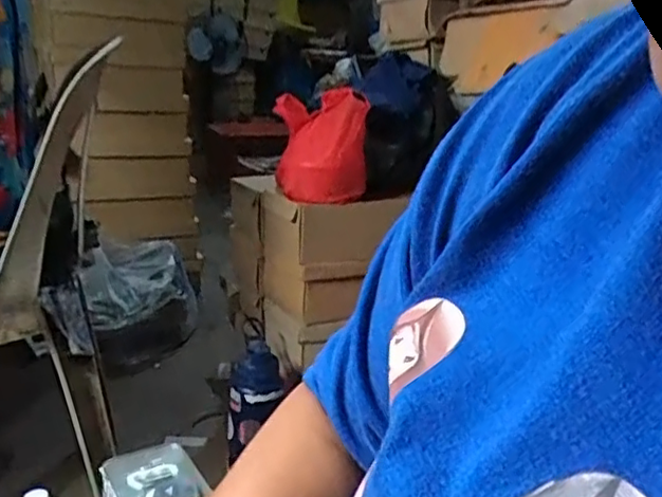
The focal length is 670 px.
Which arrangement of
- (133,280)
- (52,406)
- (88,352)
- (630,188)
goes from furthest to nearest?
(133,280), (52,406), (88,352), (630,188)

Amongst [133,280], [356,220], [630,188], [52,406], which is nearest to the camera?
[630,188]

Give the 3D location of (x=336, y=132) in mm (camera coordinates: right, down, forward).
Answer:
(10, -189, 1103)

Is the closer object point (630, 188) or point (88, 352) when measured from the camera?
point (630, 188)

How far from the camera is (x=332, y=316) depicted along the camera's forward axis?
1161 millimetres

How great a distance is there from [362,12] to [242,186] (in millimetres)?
1756

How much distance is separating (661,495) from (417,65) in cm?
120.7

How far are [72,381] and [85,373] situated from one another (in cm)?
2.2

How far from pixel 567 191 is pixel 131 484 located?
0.784 metres

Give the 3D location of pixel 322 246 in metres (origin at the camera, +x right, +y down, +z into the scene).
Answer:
(-0.015, -0.003, 1.115)

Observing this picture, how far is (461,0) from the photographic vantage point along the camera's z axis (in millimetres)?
1219

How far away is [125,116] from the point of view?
5.684ft

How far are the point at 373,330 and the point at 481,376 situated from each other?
0.112 m

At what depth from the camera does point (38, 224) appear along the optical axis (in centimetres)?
91.5

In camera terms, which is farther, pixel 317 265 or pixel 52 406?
pixel 52 406

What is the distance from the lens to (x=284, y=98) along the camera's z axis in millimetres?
1151

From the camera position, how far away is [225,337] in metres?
1.798

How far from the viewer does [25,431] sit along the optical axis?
4.132 feet

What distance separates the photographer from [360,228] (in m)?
1.158

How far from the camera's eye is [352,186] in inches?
44.17

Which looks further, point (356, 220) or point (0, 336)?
point (356, 220)

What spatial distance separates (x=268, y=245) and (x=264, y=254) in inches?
1.04

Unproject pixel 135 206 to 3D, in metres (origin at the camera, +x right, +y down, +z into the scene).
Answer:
(-0.531, -0.114, 1.835)
